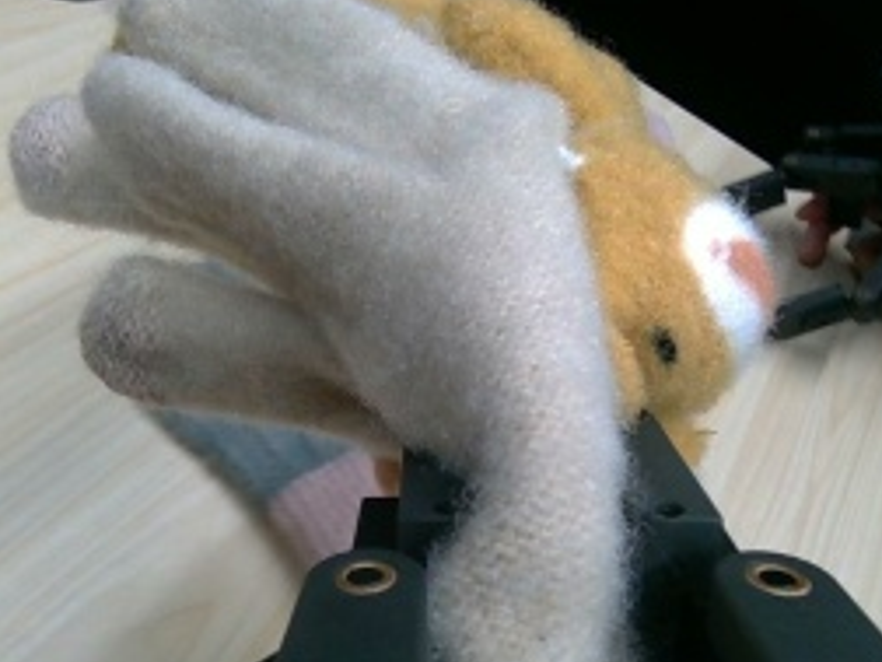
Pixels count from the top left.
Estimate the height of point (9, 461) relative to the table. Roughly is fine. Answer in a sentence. Relative to the table, the height of point (9, 461) is 0 centimeters.
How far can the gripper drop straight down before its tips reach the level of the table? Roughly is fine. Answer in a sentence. The tool tip's height over the table is 15 centimeters.
